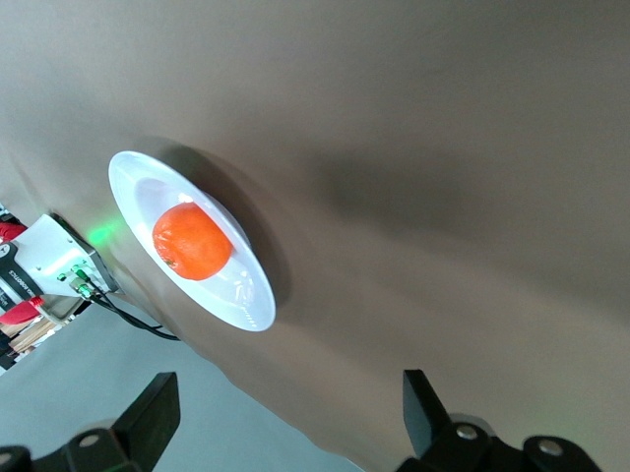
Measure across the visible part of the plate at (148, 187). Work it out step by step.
Physical size ≈ 21.1 cm
Edges: (112, 158), (274, 320)
Size in the image = sqrt((274 - 112)^2 + (320 - 158)^2) = 229 px
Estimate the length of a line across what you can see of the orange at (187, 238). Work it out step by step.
Physical size ≈ 7.0 cm
Edges: (164, 213), (216, 271)
Size in the image = sqrt((216 - 164)^2 + (271 - 213)^2) = 78 px
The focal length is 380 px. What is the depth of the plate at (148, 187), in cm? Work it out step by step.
Depth = focal length * physical size / size in the image = 380 * 21.1 / 229 = 35.0 cm
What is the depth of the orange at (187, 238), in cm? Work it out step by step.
Depth = focal length * physical size / size in the image = 380 * 7.0 / 78 = 34.1 cm
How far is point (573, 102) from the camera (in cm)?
14.2
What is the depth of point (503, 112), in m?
0.16
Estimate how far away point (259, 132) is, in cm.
25.9
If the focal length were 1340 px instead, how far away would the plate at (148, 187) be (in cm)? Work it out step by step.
Depth = focal length * physical size / size in the image = 1340 * 21.1 / 229 = 123.5 cm
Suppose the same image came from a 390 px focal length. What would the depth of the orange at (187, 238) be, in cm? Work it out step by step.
Depth = focal length * physical size / size in the image = 390 * 7.0 / 78 = 35.0 cm
